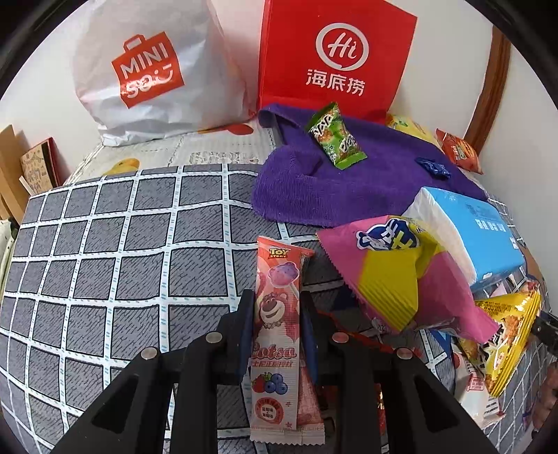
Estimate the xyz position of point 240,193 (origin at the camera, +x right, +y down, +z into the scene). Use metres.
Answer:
(-0.028, -0.040, 0.173)

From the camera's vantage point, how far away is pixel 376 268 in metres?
0.09

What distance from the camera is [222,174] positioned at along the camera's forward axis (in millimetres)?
185

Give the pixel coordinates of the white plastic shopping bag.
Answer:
(153, 70)

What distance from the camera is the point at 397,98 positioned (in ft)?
1.22

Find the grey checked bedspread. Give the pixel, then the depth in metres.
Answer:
(105, 244), 0.128 metres

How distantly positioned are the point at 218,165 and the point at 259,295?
5.49 inches

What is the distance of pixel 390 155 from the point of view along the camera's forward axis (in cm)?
28.3

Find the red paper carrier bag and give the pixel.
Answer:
(331, 59)

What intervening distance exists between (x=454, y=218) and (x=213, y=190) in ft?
0.63

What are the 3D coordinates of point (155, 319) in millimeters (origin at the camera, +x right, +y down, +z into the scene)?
(-69, 45, 105)

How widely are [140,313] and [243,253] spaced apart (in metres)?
0.08

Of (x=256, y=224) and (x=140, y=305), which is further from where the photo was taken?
(x=256, y=224)

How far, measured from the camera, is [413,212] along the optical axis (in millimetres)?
152

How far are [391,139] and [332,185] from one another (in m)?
0.27

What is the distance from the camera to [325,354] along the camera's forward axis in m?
0.07

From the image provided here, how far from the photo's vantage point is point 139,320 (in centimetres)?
10.3

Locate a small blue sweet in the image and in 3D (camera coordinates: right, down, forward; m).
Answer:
(432, 168), at (0.262, -0.124, 0.268)

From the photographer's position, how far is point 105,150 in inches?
9.06

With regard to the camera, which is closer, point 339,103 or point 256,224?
point 256,224

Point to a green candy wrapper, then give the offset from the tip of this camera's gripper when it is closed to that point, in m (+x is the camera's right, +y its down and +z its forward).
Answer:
(337, 138), offset (0.072, -0.155, 0.089)

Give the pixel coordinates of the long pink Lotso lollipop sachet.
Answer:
(277, 335)

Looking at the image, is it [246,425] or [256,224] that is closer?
[246,425]
